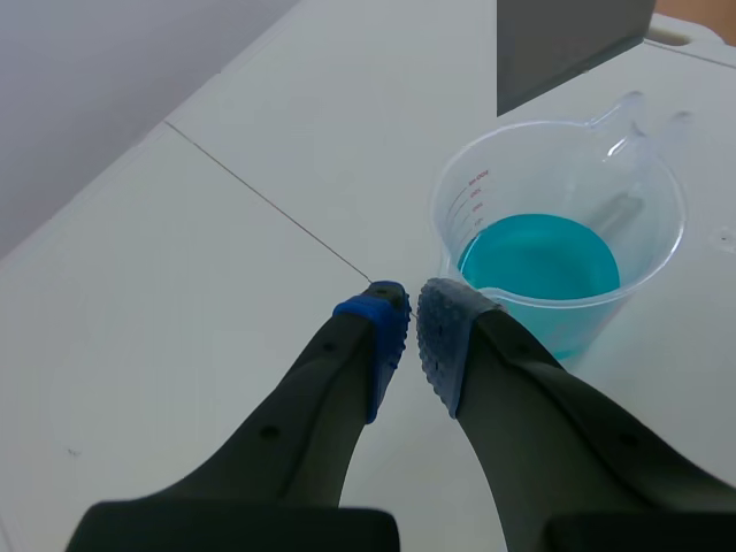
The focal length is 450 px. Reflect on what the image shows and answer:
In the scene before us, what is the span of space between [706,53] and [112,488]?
1.541 feet

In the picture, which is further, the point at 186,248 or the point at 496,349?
the point at 186,248

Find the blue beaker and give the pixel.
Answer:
[561,254]

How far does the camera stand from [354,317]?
10.1cm

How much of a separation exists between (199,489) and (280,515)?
0.055ft

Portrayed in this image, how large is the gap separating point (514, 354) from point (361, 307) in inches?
1.42

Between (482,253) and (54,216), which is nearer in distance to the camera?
(482,253)

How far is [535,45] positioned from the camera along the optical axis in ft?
1.136

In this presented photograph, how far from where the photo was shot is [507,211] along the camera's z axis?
0.244 m

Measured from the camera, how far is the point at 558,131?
215mm

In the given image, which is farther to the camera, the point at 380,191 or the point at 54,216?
the point at 54,216

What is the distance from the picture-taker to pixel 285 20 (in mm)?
437

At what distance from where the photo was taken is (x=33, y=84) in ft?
1.474

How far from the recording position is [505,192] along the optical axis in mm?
237

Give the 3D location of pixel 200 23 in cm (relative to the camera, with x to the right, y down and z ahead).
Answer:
(-20.3, -31.0, 53.0)

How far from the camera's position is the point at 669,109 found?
11.40 inches

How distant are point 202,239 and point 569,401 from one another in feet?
1.018

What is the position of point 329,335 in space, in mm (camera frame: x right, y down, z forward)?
(-9, 11, 95)
